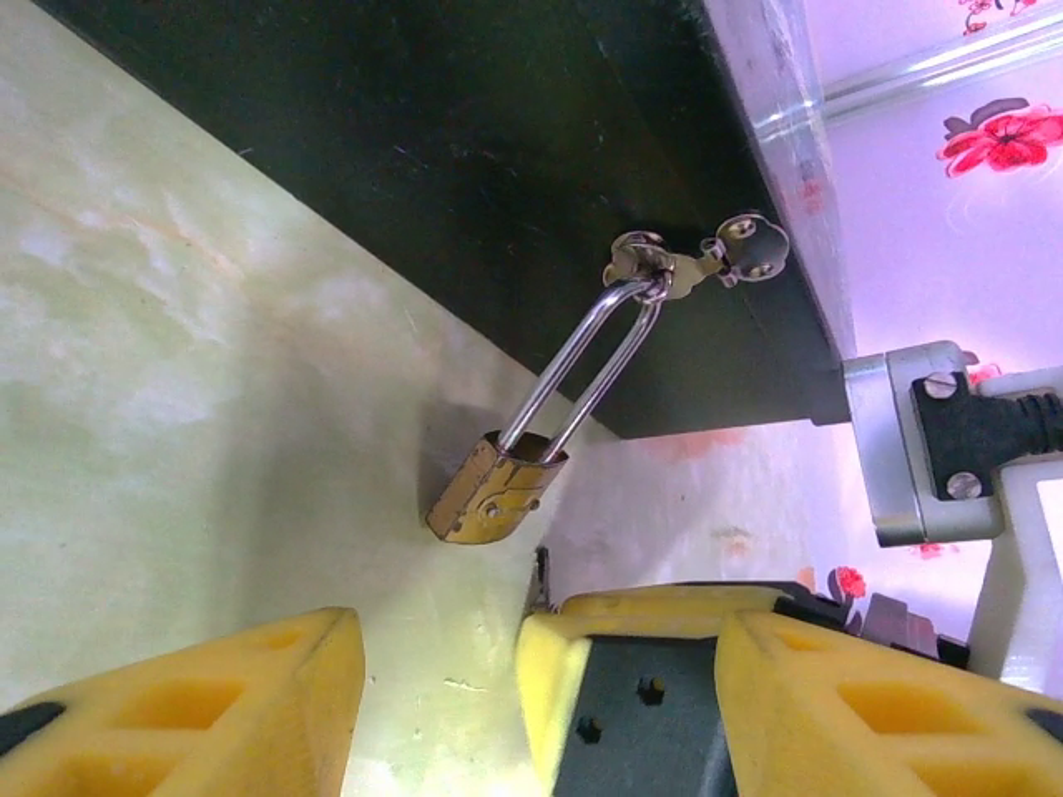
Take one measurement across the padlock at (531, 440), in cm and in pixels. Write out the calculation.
Physical size: about 7.3 cm
Edge pixels: (460, 542), (648, 275)
Size in the image = sqrt((648 - 460)^2 + (542 - 275)^2) = 327 px
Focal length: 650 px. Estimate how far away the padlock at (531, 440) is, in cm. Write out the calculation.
Depth = focal length * physical size / size in the image = 650 * 7.3 / 327 = 14.5 cm
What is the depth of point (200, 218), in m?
0.11
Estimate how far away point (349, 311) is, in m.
0.14
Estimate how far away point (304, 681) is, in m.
0.07
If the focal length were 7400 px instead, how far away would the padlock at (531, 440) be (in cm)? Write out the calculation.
Depth = focal length * physical size / size in the image = 7400 * 7.3 / 327 = 165.2 cm
